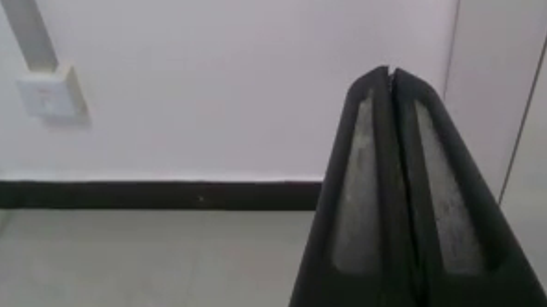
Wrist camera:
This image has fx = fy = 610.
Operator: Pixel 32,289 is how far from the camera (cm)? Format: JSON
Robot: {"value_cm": 83.9}
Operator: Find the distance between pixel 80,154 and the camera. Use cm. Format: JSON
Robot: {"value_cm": 84.1}
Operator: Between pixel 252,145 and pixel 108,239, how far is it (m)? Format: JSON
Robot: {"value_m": 0.249}
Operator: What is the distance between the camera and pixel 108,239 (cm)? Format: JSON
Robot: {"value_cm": 87.5}
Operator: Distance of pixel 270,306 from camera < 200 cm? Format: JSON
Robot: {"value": true}
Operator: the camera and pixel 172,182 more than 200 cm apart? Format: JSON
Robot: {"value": false}
